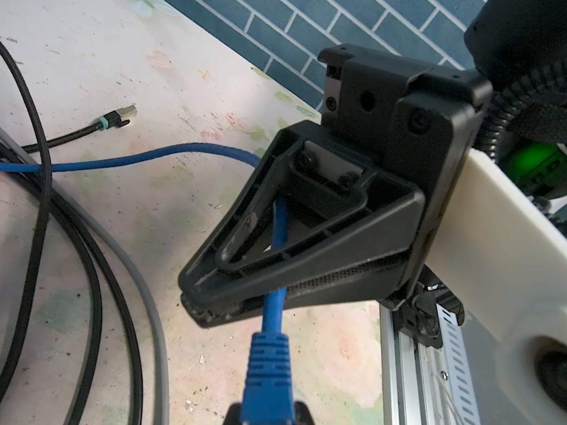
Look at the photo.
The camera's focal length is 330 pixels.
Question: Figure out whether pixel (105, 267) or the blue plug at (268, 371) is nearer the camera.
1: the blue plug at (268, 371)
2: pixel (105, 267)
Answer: 1

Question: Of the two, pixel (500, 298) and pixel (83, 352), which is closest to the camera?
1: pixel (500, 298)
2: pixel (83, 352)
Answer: 1

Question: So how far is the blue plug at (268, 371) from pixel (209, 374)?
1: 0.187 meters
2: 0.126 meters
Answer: 1

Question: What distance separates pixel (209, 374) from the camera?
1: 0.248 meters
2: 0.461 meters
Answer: 1

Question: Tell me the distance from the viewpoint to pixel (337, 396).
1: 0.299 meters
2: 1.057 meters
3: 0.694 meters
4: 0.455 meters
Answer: 1

